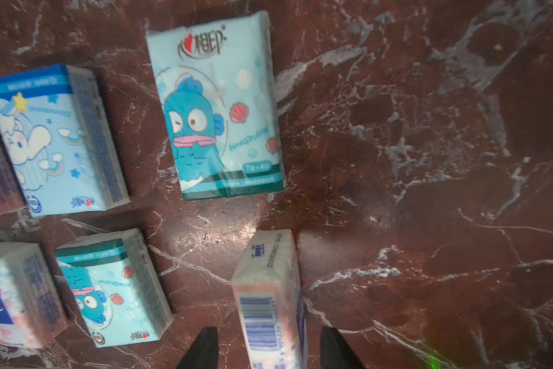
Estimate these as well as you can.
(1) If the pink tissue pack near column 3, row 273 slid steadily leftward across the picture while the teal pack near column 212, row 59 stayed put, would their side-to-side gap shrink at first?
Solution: no
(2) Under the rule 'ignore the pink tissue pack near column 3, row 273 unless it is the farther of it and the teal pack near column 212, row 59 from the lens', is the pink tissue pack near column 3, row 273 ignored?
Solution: no
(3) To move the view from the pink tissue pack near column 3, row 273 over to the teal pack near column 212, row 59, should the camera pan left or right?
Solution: right
